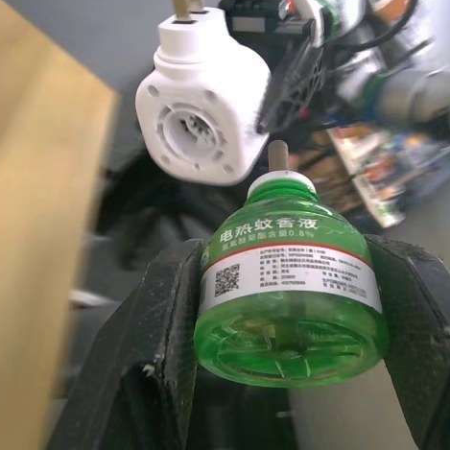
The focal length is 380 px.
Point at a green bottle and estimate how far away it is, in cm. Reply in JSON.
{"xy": [292, 318], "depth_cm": 6.7}
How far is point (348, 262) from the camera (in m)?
0.075
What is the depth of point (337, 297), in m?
0.068
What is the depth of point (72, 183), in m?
0.400
